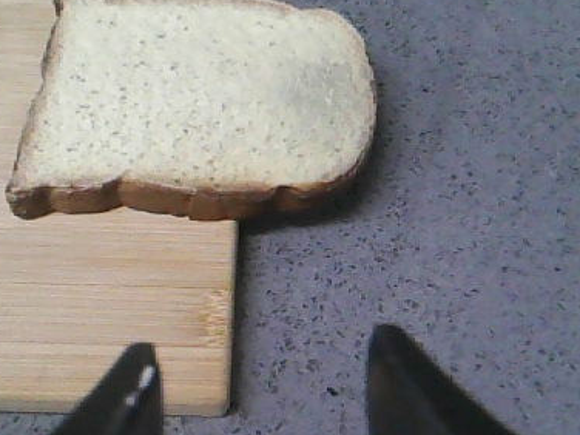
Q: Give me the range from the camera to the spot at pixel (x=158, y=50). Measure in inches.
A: 12.5 inches
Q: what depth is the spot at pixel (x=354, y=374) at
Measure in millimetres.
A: 280 millimetres
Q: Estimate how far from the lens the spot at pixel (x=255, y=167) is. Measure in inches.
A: 11.3 inches
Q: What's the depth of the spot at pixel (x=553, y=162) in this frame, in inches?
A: 13.2 inches
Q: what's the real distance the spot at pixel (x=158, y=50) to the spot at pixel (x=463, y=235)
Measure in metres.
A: 0.148 metres
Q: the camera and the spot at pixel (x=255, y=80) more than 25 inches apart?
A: no
